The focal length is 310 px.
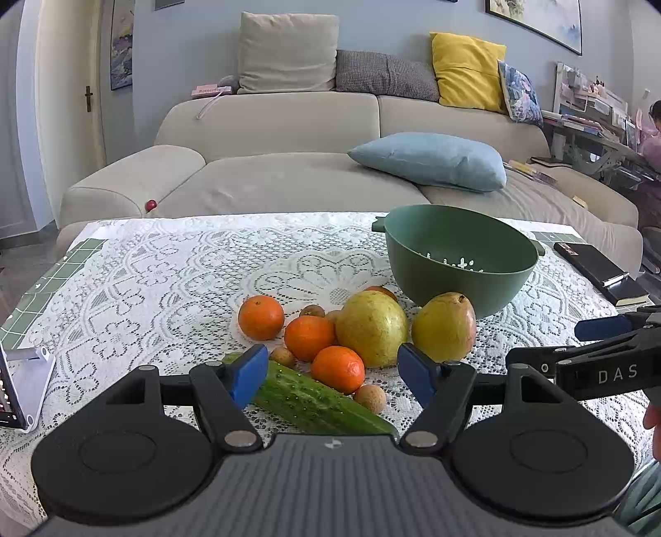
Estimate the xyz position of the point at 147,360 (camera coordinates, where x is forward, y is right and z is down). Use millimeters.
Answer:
(264, -187, 86)

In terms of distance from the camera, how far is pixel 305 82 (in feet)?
3.801

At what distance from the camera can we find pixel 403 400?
0.244 m

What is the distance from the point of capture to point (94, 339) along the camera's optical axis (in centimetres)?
27.7

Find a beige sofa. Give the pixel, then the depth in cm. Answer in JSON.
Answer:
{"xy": [288, 164], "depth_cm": 89.9}

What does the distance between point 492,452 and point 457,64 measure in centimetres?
160.0

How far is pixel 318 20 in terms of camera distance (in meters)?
1.026

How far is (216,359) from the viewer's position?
0.276 metres

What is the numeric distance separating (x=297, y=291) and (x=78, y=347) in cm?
28.6

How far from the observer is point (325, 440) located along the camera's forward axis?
0.197ft

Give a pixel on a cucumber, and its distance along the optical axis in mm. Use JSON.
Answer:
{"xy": [319, 399], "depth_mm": 204}

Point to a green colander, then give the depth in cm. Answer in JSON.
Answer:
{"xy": [462, 257], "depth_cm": 43.5}

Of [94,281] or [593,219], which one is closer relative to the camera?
[94,281]

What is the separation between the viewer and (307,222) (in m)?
0.560

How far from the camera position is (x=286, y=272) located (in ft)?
1.365

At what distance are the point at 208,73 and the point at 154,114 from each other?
0.351 meters

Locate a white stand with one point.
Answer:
(29, 385)

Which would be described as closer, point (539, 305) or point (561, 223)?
point (539, 305)

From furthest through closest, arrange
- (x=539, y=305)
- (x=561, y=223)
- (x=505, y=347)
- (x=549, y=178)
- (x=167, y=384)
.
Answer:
(x=549, y=178)
(x=561, y=223)
(x=539, y=305)
(x=505, y=347)
(x=167, y=384)

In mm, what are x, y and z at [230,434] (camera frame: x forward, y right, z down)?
(61, -23, 36)

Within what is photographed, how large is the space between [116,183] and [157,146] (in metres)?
0.471
